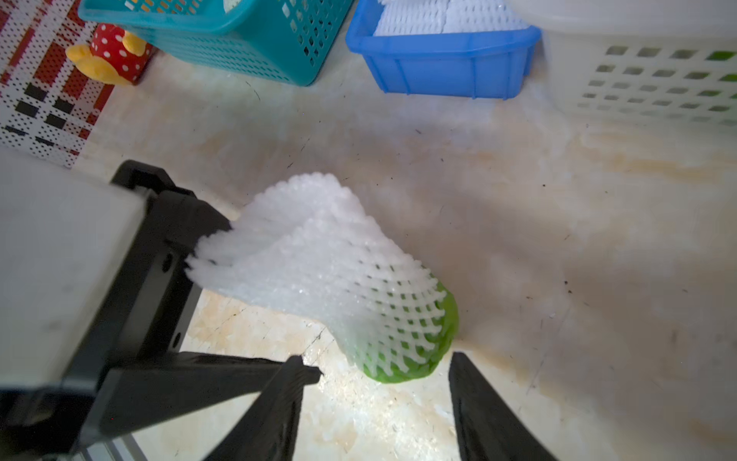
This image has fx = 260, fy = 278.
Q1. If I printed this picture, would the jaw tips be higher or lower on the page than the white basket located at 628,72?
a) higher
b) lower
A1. b)

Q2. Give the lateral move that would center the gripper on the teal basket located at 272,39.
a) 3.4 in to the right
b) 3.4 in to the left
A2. b)

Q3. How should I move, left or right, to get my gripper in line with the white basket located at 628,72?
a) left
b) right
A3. b)

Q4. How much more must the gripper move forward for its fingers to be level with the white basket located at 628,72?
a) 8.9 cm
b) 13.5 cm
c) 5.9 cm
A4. a)

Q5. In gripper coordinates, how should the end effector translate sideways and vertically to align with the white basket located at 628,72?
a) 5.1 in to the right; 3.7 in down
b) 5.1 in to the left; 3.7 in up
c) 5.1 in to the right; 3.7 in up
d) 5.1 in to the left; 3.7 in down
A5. c)

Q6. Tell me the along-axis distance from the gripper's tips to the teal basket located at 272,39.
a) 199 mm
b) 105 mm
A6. a)

